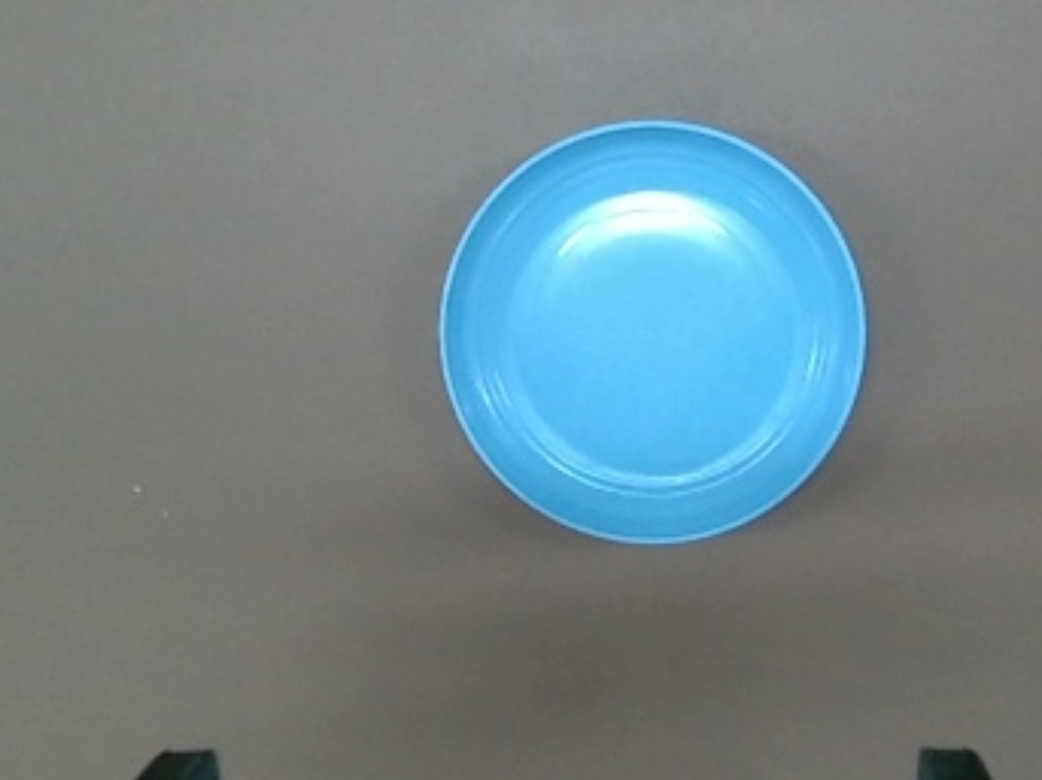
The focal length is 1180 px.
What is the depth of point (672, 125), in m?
0.538
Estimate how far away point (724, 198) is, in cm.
55.7
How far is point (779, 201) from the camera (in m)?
0.550
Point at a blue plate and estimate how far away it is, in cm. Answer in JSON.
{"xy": [654, 317], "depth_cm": 56.6}
